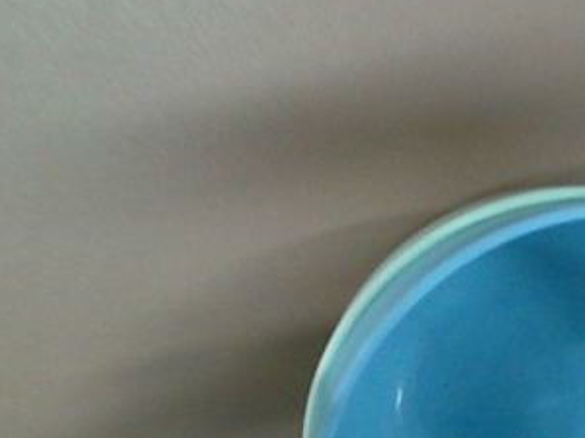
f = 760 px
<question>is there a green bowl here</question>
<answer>yes</answer>
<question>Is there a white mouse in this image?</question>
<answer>no</answer>
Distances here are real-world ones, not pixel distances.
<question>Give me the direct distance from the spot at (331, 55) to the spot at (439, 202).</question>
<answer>2.1 inches</answer>
